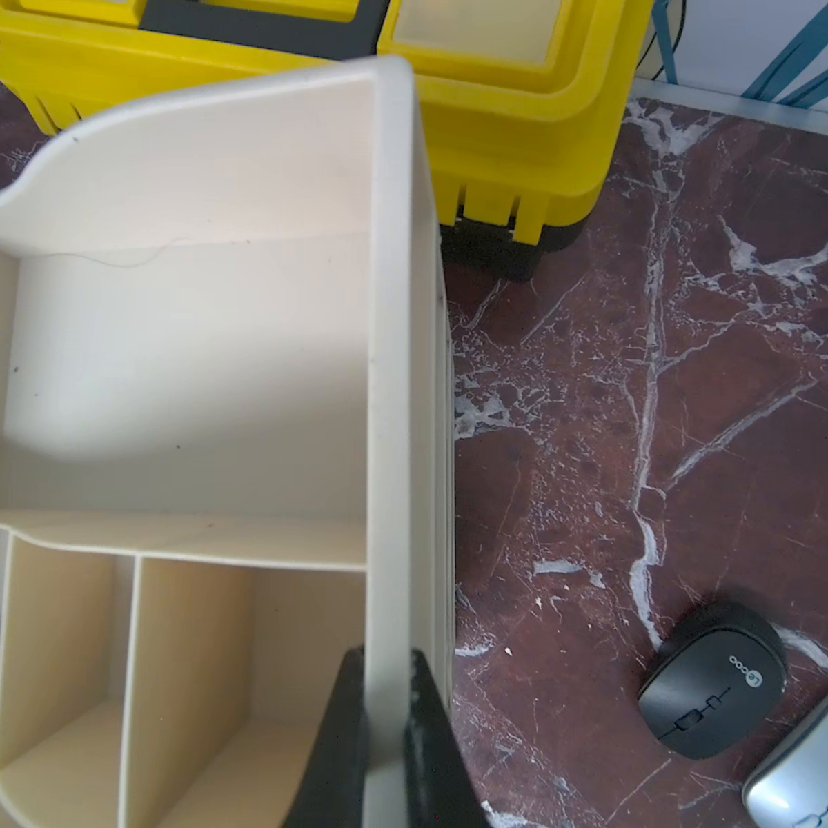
1. what depth is the black mouse at
A. 11.9 cm
B. 29.3 cm
C. 18.6 cm
D. 46.0 cm
B.
2. Give the true size of the black mouse along its longest axis.
A. 34.4 cm
B. 64.1 cm
C. 10.0 cm
D. 18.5 cm
C.
3. I'm wondering how far the organizer at (233,300) is from the yellow toolbox at (523,67).
A. 15.7 cm
B. 33.1 cm
A.
